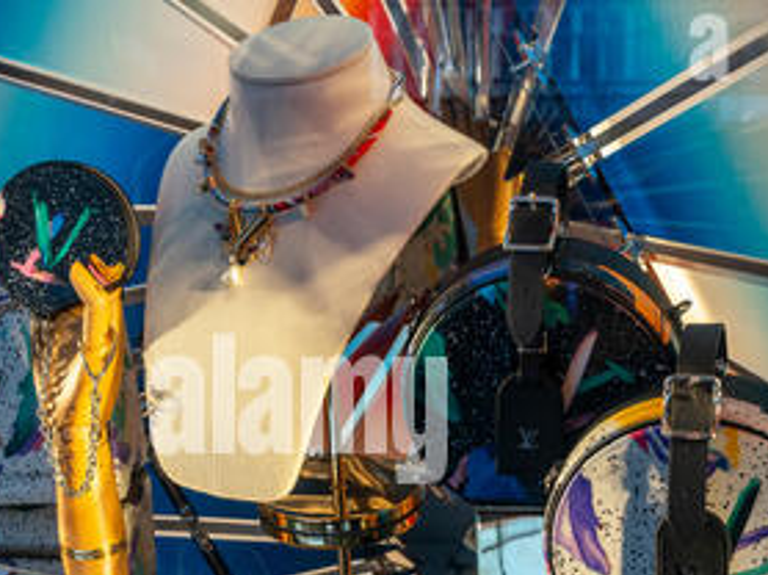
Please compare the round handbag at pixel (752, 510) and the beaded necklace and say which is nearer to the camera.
Going with the round handbag.
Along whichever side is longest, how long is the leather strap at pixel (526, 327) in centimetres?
Approximately 19 cm.
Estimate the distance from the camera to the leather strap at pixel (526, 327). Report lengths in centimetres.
It's 95 cm away.
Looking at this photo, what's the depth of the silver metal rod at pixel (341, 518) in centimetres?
Roughly 101 cm.
